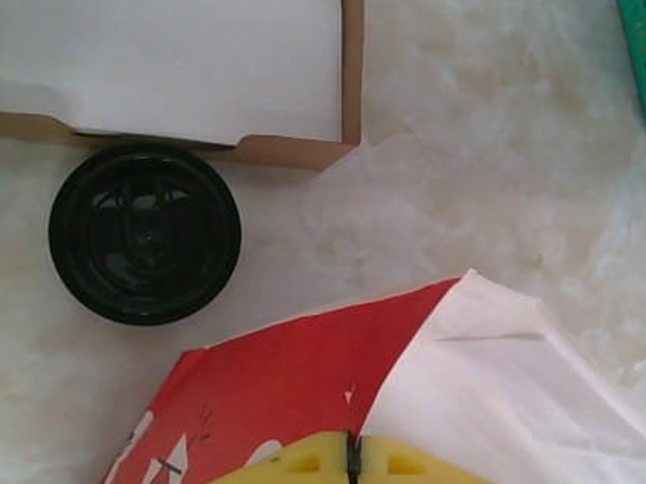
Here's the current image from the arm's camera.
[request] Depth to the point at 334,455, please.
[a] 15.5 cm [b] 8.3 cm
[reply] [b] 8.3 cm
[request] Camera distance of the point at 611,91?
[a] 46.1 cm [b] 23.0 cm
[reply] [a] 46.1 cm
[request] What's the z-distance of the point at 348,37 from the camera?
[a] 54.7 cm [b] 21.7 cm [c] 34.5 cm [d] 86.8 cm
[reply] [c] 34.5 cm
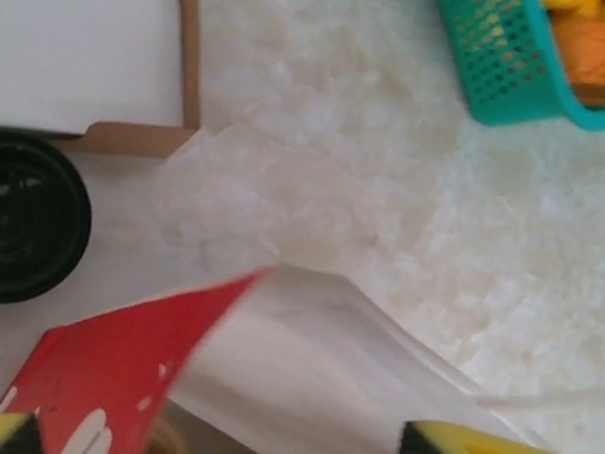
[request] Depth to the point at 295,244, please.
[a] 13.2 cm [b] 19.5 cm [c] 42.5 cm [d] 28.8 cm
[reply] [c] 42.5 cm
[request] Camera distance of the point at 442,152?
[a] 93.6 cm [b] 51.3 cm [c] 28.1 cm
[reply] [b] 51.3 cm
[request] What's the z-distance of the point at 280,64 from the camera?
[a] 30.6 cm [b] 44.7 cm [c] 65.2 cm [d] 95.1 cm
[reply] [b] 44.7 cm
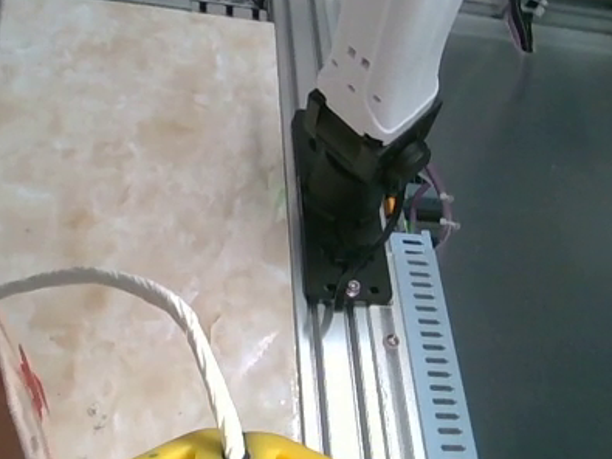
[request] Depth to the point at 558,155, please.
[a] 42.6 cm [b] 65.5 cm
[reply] [b] 65.5 cm
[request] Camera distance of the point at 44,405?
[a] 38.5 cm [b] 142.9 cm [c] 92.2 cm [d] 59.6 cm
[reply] [a] 38.5 cm
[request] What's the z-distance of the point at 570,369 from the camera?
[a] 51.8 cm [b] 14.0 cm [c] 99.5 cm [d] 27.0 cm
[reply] [a] 51.8 cm
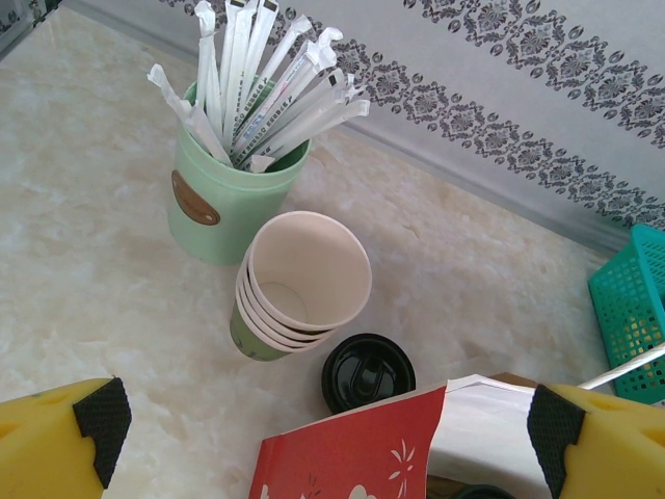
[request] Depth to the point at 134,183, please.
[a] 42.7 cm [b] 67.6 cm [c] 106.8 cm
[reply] [a] 42.7 cm
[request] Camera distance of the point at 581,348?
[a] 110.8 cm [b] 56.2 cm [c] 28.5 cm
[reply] [b] 56.2 cm
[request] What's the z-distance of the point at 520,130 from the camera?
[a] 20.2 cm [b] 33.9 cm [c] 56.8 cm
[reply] [c] 56.8 cm
